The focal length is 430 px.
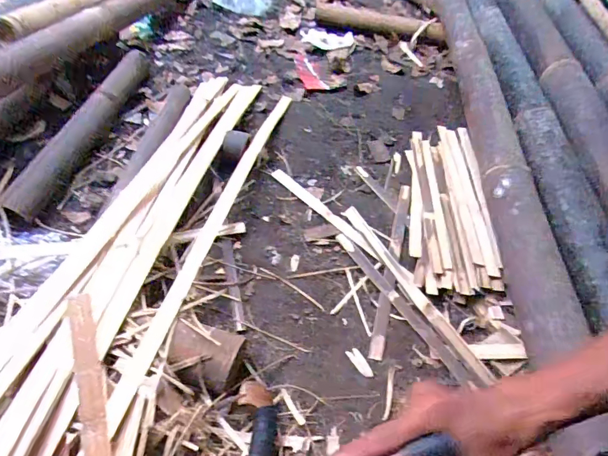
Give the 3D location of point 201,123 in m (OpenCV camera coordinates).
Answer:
(-0.248, -0.252, 1.027)

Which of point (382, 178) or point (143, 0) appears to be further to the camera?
point (143, 0)

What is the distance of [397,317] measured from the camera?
718 millimetres

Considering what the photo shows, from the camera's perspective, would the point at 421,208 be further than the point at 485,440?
Yes

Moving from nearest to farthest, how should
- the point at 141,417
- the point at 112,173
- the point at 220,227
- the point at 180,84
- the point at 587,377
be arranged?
the point at 587,377, the point at 141,417, the point at 220,227, the point at 112,173, the point at 180,84

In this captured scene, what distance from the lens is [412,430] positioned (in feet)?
1.04

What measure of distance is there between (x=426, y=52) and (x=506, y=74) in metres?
0.40

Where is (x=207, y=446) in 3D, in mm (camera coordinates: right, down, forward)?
(-125, 284, 553)

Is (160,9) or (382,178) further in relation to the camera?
(160,9)

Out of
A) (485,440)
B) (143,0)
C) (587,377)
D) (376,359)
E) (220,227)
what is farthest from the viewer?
(143,0)

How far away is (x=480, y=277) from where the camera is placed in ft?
2.44

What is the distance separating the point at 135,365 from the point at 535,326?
1.827ft

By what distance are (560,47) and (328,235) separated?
29.48 inches

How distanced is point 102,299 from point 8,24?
0.66m

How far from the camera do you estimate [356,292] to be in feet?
2.46

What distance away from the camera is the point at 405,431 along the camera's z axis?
319 mm

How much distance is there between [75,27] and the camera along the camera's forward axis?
3.334 feet

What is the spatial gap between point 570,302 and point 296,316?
0.40m

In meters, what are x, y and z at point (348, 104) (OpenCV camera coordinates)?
(0.118, -0.329, 1.136)

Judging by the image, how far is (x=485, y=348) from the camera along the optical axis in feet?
2.24

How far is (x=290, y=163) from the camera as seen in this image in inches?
37.64

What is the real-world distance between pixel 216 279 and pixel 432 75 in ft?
3.08

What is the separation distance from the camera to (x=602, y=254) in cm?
66.3
